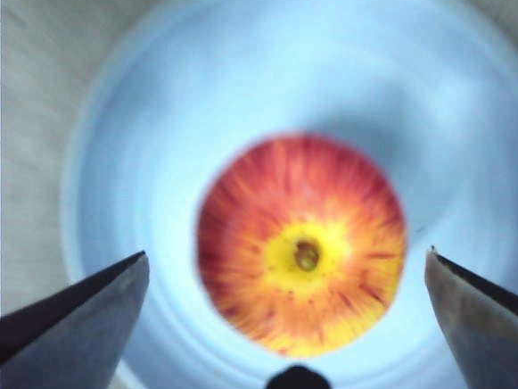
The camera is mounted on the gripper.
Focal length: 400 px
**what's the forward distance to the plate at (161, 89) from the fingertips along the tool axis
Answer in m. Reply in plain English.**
The approach-axis offset between the TCP and the plate at (161, 89) is 0.079 meters.

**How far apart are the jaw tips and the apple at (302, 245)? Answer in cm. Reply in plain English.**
Measured at the fingertips, my distance to the apple at (302, 245) is 1.9 centimeters.

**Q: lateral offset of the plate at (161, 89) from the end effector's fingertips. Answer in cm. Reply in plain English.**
The arm's lateral step to align the jaws with the plate at (161, 89) is 6.2 centimeters to the left.

